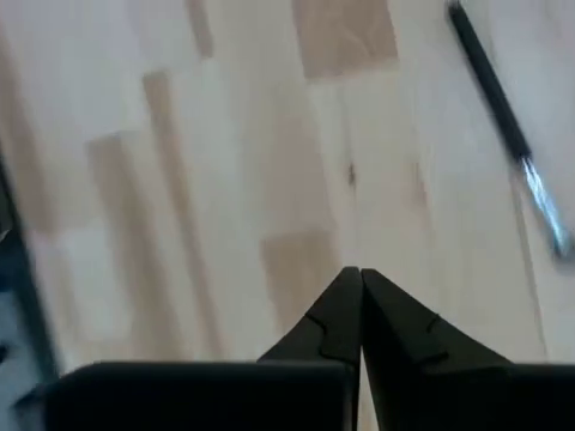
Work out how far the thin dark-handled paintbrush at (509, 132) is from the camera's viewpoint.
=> Approximately 175 mm.
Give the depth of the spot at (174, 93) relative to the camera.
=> Approximately 214 mm.
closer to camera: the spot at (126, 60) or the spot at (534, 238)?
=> The spot at (534, 238).
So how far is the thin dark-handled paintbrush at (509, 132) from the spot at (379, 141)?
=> Approximately 61 mm.
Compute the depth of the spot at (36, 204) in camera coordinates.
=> Approximately 244 mm.
